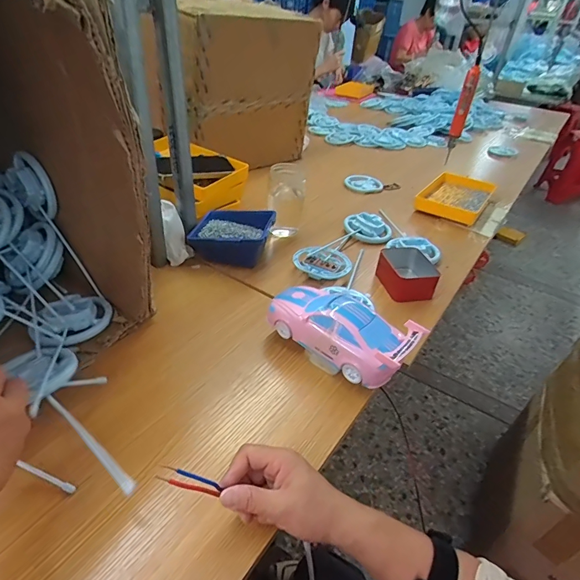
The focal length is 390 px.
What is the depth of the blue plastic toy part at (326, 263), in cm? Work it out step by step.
Endpoints: (292, 263), (352, 263)
True size ≈ 10.6 cm
Size in the image = 352 - 292 = 60 px
Depth = focal length * true size / size in the image = 390 * 10.6 / 60 = 68.9 cm
